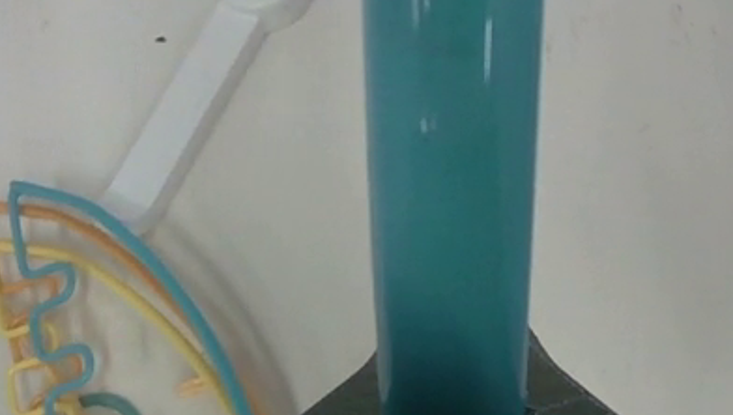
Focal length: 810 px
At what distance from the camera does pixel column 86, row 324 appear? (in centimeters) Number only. 49.8
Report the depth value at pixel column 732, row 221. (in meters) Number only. 0.466
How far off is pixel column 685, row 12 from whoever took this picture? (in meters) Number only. 0.509
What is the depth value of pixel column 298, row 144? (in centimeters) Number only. 51.4
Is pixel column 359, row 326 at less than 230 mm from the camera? no
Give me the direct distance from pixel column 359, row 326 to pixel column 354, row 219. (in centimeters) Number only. 6.5
